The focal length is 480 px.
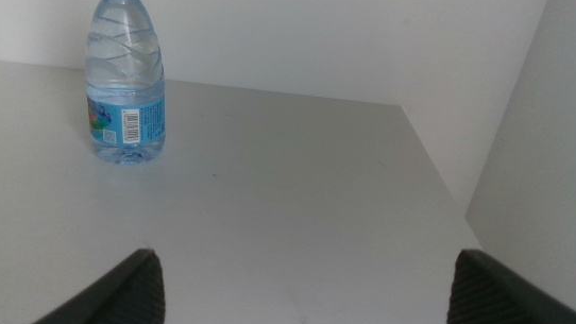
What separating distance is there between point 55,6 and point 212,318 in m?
0.465

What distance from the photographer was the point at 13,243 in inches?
13.06

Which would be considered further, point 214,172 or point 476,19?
point 476,19

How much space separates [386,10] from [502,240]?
1.143ft

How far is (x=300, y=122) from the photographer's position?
0.583 metres

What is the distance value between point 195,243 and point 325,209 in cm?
12.2

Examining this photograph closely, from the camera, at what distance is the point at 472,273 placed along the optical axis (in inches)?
4.21

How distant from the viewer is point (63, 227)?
1.161ft

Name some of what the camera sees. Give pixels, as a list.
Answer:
- water bottle (125, 68)

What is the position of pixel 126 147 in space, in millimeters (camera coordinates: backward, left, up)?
(-431, 145, 13)

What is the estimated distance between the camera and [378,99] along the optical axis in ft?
2.201

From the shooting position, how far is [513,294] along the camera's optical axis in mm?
92

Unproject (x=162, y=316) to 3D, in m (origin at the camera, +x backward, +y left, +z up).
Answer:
(-0.117, 0.031, -0.037)

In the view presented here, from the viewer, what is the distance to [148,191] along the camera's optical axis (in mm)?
411

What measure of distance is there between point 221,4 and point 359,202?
12.27 inches

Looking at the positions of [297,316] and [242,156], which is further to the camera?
[242,156]

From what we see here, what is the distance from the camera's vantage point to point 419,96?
26.46 inches
